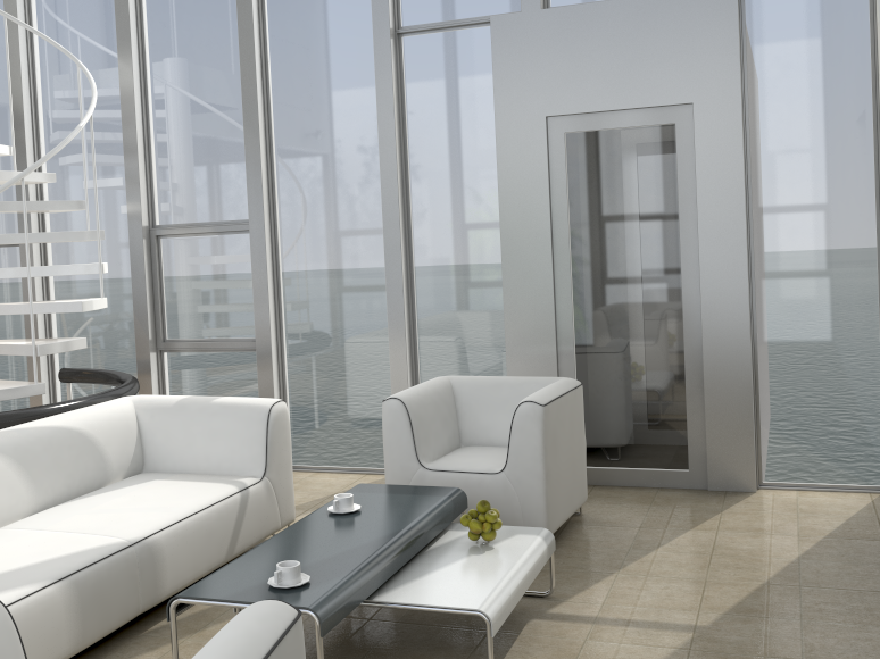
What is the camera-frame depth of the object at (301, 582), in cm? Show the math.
Edge pixels: (267, 580), (310, 581)
Real size across the view ~ 13.3 cm
Apparent size = sqrt((310 - 267)**2 + (581 - 580)**2) = 43 px
Focal length ~ 1010 px
Distance = focal length * real size / apparent size = 1010 * 13.3 / 43 = 312.4 cm
